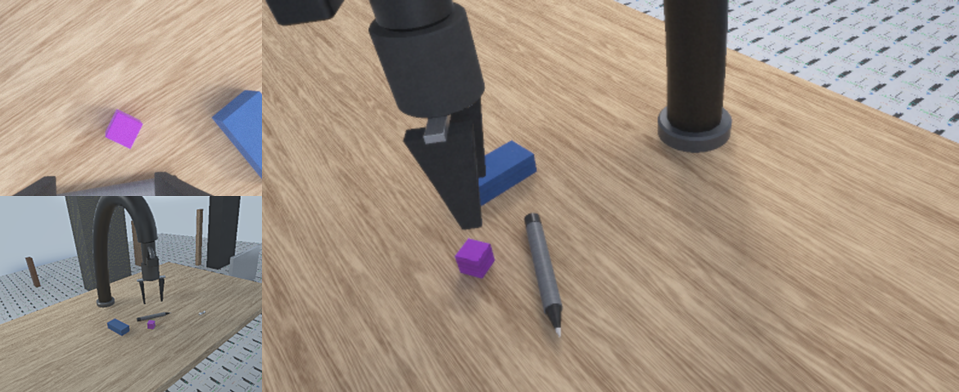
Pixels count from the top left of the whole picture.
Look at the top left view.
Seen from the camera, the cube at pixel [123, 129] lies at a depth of 237 mm.
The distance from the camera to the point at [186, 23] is 259 mm.
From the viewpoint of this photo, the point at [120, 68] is 257 mm away.
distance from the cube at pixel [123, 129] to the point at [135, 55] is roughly 70 mm
